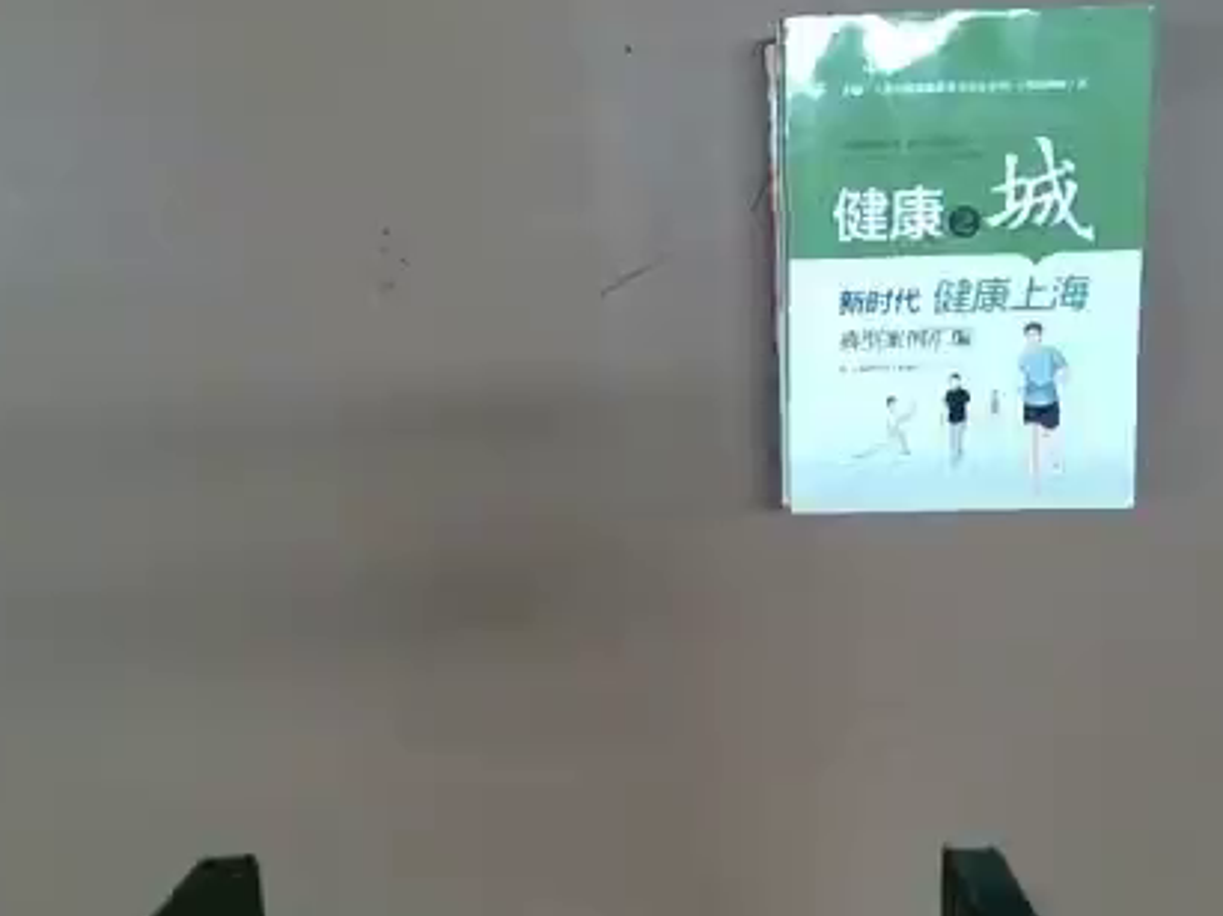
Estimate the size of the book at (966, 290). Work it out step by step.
True size ≈ 23.9 cm
Endpoints: (960, 13), (971, 509)
Size in the image = √((971 - 960)² + (509 - 13)²) = 496 px
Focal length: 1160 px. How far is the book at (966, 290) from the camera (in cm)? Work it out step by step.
Distance = focal length · true size / size in the image = 1160 · 23.9 / 496 = 55.9 cm
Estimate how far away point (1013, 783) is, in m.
0.656
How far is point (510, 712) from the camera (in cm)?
65.4
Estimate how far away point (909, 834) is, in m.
0.663
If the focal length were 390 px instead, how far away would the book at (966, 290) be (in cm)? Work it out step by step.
Distance = focal length · true size / size in the image = 390 · 23.9 / 496 = 18.8 cm
